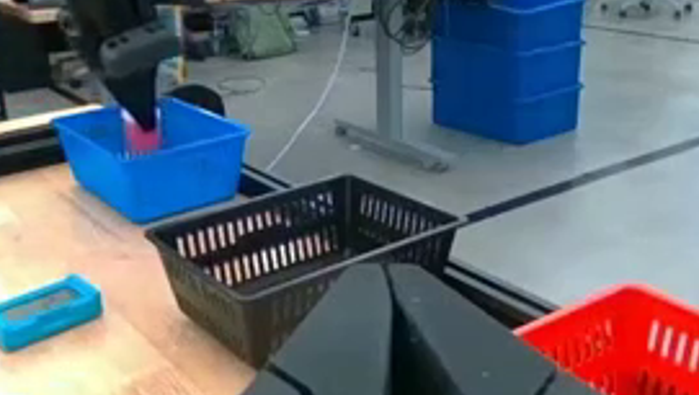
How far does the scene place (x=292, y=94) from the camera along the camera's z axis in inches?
161.78

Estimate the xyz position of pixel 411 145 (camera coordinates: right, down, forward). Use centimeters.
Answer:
(22.5, -19.7, 315.6)

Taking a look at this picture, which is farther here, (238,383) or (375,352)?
(238,383)

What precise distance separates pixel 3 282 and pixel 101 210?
0.425ft

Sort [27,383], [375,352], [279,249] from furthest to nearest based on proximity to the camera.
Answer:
[279,249] → [27,383] → [375,352]

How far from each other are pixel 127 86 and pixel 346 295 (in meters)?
0.563

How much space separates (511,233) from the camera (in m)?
2.587

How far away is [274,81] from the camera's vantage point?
4.394 m

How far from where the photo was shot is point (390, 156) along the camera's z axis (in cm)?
324.4

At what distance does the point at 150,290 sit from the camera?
524mm

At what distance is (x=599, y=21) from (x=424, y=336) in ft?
18.924

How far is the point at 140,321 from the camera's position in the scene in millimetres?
486

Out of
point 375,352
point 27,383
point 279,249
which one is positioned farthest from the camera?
point 279,249

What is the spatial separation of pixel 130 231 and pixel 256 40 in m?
4.304

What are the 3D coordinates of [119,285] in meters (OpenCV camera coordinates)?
(-0.147, 0.055, 0.529)

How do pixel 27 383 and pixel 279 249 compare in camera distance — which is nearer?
pixel 27 383

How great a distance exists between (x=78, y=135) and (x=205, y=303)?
319 millimetres

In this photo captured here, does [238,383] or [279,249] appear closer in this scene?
[238,383]

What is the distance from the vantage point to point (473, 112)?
3.444 metres

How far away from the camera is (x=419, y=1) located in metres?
3.313

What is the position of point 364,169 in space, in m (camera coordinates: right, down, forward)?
(0.050, -0.108, 3.085)

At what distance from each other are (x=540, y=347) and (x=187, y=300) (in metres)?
0.205

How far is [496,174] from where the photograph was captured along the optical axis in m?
3.066
